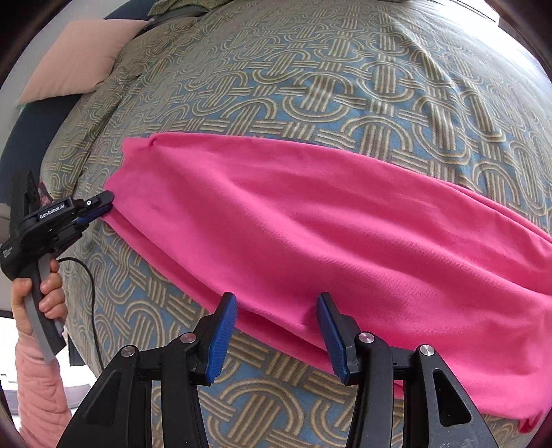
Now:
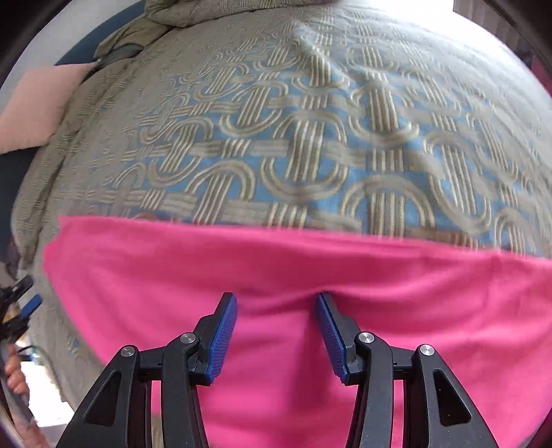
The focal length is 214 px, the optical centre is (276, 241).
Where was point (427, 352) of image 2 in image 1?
on the gripper
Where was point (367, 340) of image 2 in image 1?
on the gripper
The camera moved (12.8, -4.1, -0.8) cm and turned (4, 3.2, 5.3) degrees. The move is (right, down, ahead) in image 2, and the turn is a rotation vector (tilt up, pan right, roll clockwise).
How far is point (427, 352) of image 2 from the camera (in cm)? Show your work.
Same point in image 1: it moves with the camera, so can't triangulate
Estimated depth ≈ 5.9 cm
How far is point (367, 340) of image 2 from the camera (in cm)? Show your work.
Same point in image 1: it moves with the camera, so can't triangulate
Estimated depth ≈ 7.1 cm
